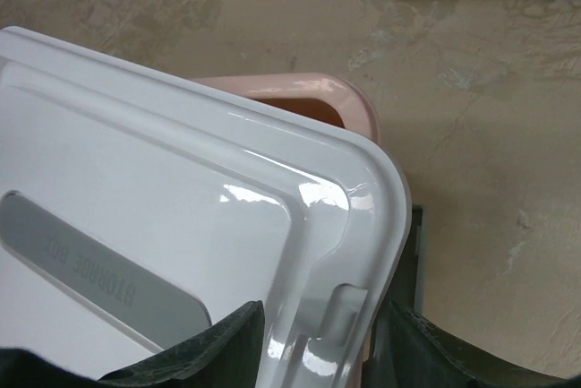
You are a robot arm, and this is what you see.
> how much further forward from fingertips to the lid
2.3 in
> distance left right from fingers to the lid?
3.1 in to the left
